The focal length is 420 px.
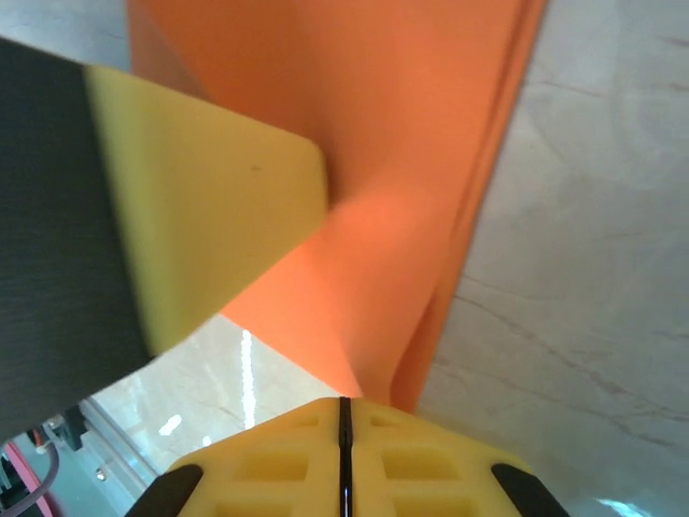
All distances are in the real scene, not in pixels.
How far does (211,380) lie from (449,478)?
0.330 feet

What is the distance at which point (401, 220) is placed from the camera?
0.07 metres

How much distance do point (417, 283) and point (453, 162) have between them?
2.3 centimetres

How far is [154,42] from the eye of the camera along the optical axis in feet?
0.33

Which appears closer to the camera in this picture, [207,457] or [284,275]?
[207,457]

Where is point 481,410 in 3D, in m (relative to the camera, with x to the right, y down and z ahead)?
(0.026, 0.028, 0.078)

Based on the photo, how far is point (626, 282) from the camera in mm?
56

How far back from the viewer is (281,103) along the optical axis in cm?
8.1

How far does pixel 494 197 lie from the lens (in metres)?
0.06

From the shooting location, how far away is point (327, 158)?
0.258 feet

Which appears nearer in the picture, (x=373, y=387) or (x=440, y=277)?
(x=440, y=277)

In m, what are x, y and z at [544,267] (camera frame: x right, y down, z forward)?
(0.030, 0.001, 0.062)

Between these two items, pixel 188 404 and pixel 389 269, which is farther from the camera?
pixel 188 404

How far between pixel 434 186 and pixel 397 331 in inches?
1.19

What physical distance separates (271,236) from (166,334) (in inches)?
0.84

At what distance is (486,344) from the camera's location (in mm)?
73

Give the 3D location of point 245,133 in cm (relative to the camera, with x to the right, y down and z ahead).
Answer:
(-1.3, -1.8, 5.9)

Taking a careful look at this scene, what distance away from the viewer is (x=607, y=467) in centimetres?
6.7

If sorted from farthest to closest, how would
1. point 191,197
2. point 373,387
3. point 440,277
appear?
point 373,387, point 440,277, point 191,197

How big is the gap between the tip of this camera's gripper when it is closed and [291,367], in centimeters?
2.5

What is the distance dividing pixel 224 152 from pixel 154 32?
2.48 inches

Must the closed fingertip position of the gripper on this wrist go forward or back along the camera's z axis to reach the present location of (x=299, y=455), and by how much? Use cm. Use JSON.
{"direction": "back", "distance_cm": 2.3}

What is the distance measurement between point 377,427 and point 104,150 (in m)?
0.06

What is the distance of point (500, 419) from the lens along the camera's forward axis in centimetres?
7.6

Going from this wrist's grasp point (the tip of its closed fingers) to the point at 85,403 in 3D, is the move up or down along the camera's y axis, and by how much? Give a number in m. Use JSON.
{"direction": "down", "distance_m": 0.059}

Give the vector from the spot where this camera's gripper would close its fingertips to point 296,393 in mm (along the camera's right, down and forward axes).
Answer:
(-13, 1, 22)

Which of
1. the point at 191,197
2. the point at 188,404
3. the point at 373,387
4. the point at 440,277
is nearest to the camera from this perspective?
the point at 191,197
